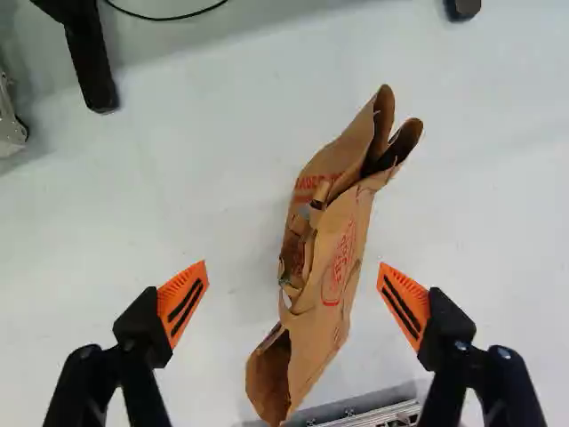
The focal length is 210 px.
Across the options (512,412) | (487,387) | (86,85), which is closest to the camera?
(512,412)

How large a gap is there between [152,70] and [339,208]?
1.979 ft

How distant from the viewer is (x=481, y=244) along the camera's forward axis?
1.763 feet

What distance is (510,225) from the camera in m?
0.534

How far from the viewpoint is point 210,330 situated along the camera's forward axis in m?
0.556

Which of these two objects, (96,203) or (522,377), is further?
(96,203)

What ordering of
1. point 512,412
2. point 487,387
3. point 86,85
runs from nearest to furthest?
point 512,412 < point 487,387 < point 86,85

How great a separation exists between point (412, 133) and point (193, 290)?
224 mm

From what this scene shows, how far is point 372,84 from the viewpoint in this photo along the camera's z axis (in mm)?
514

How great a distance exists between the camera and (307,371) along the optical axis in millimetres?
268

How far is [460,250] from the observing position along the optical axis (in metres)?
0.539

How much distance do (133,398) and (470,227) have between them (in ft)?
2.264

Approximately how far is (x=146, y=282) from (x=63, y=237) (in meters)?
0.249

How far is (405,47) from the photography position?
50.8 cm

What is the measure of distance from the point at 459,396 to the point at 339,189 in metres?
0.176

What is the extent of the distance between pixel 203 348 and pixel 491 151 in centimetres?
89.9

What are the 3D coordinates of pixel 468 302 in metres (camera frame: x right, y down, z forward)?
(0.459, 0.213, 0.547)

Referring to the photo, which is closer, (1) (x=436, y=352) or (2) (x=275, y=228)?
(1) (x=436, y=352)

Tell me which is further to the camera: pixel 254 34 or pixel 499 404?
pixel 254 34

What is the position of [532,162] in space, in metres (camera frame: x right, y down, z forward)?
(0.614, -0.151, 0.524)

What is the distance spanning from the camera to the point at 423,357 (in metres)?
0.117

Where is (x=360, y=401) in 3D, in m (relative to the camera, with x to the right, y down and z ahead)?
(0.184, 0.488, 0.566)

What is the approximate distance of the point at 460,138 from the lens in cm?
52.1
